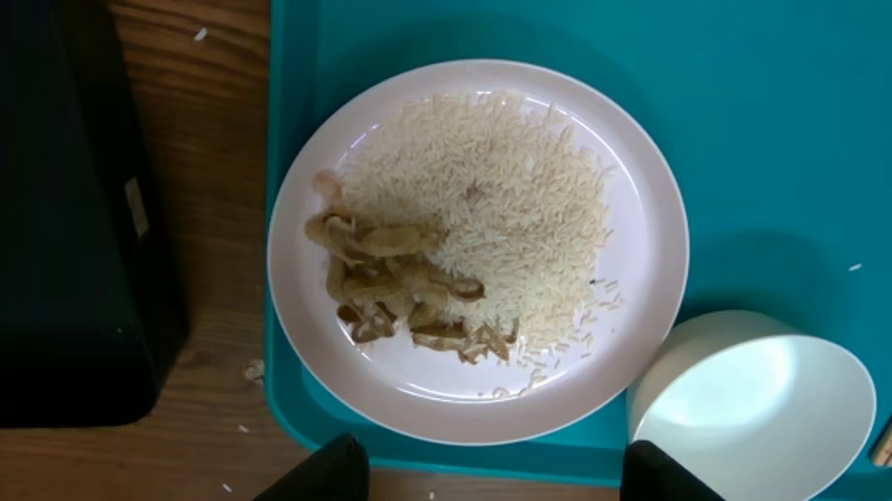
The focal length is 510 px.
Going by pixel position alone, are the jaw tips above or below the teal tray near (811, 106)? Below.
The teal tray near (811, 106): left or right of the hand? right
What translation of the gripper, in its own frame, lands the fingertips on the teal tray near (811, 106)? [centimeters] 14.1 right; 4.4 up; 16.5 forward
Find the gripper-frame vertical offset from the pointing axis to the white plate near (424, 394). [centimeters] 9.7 down
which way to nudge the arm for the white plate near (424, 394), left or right left
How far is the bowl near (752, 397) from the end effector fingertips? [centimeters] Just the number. 24.3
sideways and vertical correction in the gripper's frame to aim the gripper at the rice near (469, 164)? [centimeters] 1.1 left; 2.3 up
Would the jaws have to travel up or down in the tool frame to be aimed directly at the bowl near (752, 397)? down
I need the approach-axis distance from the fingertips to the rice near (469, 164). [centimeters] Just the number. 14.2
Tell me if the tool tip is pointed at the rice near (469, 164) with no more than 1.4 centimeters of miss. Nope.
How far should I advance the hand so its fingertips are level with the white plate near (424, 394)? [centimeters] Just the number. 14.1
